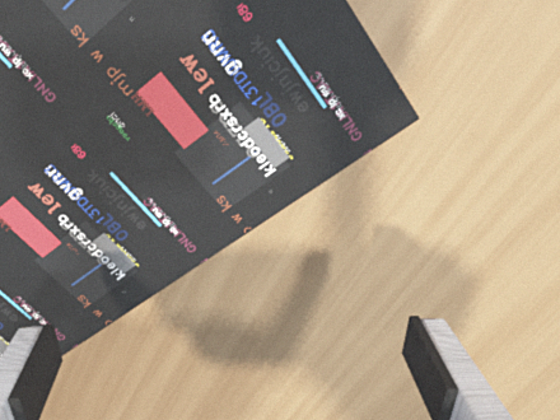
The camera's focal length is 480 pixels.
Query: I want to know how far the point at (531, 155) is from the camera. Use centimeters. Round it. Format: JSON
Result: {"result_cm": 17}
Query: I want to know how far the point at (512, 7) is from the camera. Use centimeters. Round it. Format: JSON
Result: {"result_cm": 15}
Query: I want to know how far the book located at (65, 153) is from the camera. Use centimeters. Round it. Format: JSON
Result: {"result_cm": 13}
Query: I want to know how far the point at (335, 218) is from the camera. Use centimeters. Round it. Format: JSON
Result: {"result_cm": 17}
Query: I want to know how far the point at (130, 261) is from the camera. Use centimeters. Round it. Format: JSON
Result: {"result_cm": 15}
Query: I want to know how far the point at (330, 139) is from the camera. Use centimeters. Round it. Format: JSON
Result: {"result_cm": 13}
